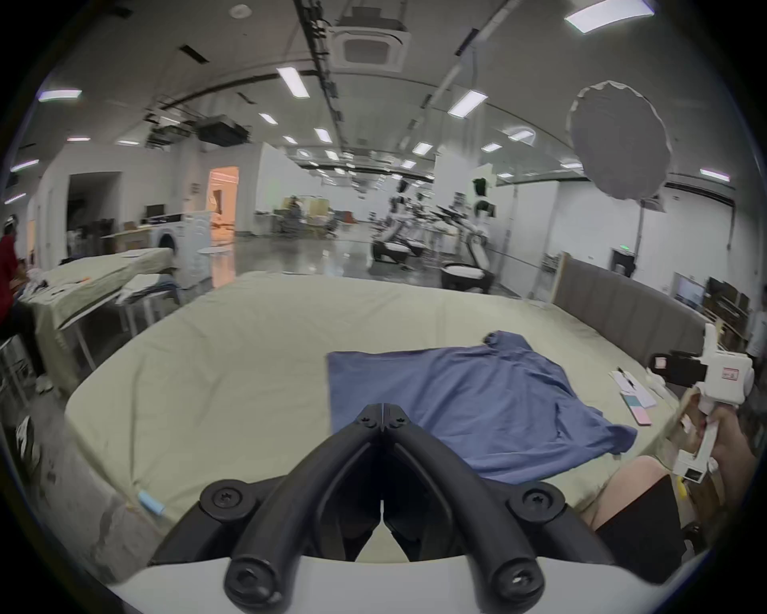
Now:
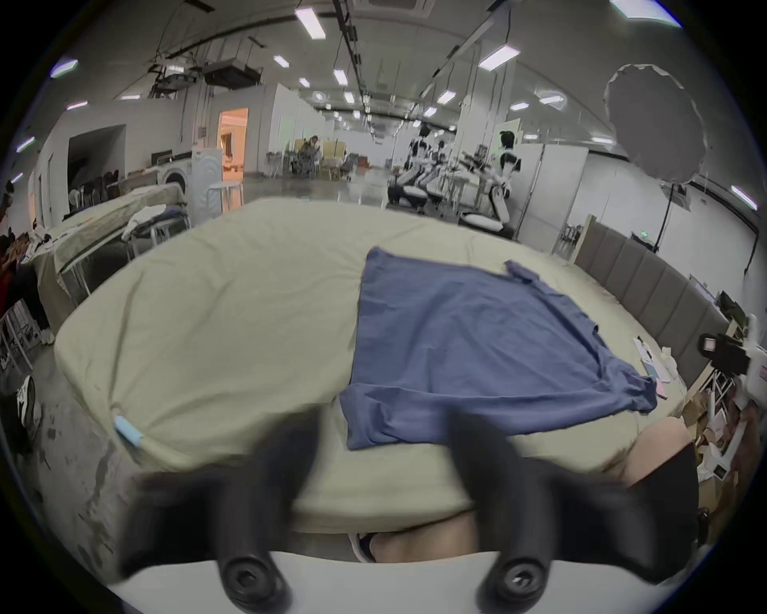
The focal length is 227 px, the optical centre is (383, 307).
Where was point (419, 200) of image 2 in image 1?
[401, 255]
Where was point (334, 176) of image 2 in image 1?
[320, 234]
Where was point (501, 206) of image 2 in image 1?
[480, 254]
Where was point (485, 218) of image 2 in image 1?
[465, 268]
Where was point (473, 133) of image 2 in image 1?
[448, 181]
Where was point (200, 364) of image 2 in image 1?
[205, 453]
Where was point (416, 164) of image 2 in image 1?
[397, 221]
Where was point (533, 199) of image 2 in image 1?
[511, 239]
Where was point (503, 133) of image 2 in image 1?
[476, 181]
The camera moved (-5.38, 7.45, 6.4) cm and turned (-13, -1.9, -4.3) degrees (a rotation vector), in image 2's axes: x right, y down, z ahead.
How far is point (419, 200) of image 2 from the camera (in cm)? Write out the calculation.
In image 1: (401, 255)
Lens distortion: too large to triangulate
Estimated depth ≈ 366.9 cm
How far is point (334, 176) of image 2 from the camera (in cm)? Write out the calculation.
In image 1: (320, 234)
Lens distortion: too large to triangulate
Estimated depth ≈ 620.2 cm
